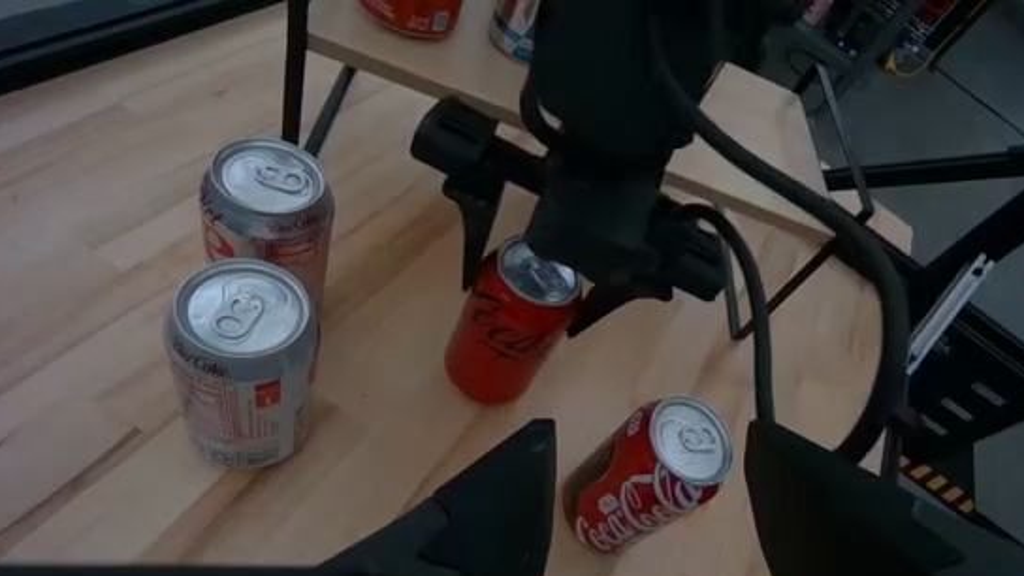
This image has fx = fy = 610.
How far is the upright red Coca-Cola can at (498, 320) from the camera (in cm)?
37.1
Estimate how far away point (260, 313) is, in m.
0.276
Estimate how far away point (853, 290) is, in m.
0.717
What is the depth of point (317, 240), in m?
0.339
